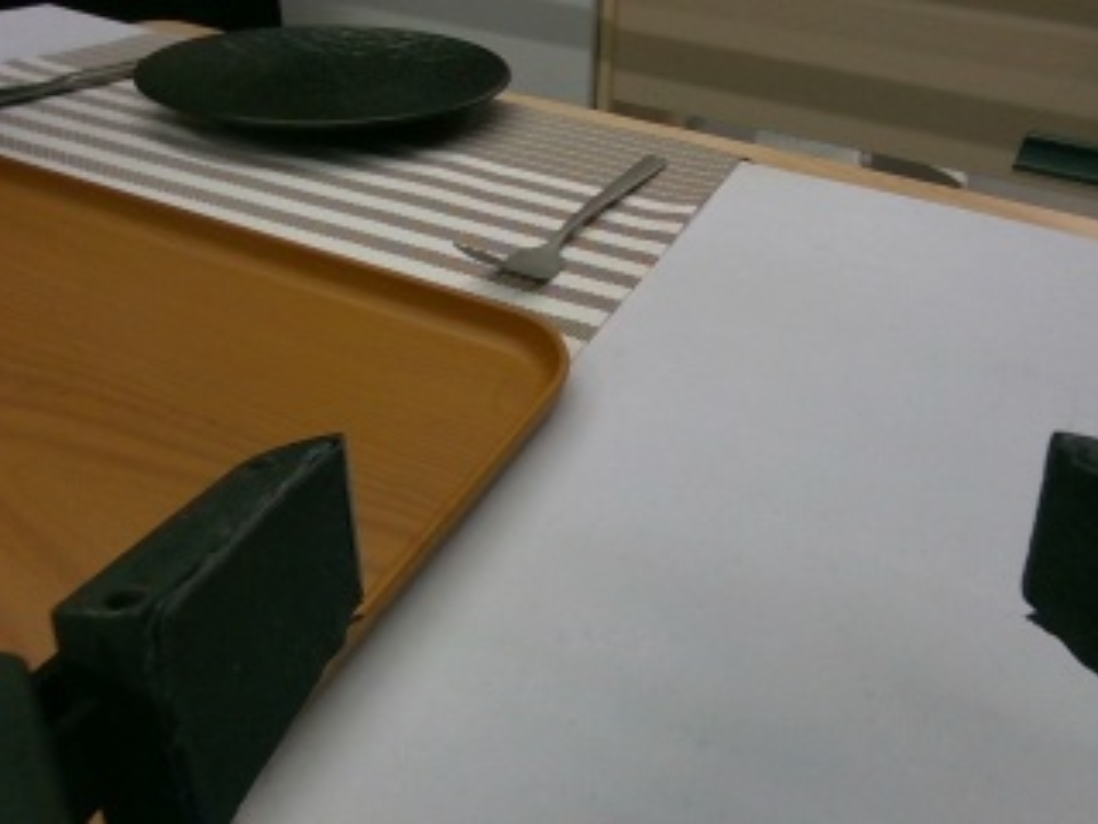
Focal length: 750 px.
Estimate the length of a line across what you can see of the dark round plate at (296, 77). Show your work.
Physical size ≈ 20.3 cm
Opposite edges: (135, 78), (509, 78)
Size in the image = 509 - 135 = 374 px
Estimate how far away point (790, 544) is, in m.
0.20
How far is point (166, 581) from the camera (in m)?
0.06
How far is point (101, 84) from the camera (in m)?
0.45
